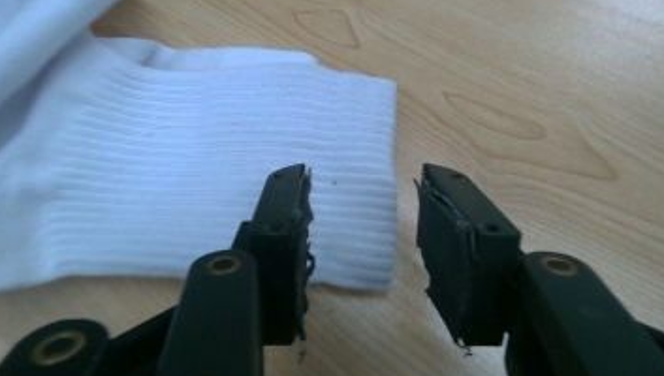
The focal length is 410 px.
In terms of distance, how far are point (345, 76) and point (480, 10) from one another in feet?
0.197

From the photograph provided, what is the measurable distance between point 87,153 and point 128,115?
0.061 ft

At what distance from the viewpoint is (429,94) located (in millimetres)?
145

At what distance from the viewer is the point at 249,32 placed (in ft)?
0.521

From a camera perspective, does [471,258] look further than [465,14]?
No

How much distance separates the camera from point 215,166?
5.40 inches

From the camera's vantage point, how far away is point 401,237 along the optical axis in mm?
130

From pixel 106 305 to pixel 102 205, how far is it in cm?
3.2

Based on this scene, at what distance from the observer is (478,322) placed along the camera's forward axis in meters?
0.078

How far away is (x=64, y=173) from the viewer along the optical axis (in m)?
0.131

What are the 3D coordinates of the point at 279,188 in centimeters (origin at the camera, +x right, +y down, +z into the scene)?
(-1.1, 0.0, 8.8)

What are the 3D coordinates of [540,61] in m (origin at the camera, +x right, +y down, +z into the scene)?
(0.075, -0.046, 0.146)

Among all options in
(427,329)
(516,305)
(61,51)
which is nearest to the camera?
(516,305)

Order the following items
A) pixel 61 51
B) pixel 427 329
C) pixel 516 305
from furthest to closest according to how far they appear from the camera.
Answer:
1. pixel 61 51
2. pixel 427 329
3. pixel 516 305

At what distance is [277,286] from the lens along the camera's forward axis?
0.248 feet

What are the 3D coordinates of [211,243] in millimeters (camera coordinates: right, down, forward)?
(-33, 15, 111)

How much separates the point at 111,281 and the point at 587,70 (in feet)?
0.582

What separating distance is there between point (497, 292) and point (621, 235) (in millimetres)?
77

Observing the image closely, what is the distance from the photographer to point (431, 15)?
15.5 cm

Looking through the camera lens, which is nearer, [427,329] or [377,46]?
[427,329]

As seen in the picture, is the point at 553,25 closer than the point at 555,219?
No

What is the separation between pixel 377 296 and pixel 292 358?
0.031 m

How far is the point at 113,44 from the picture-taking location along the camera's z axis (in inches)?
5.95
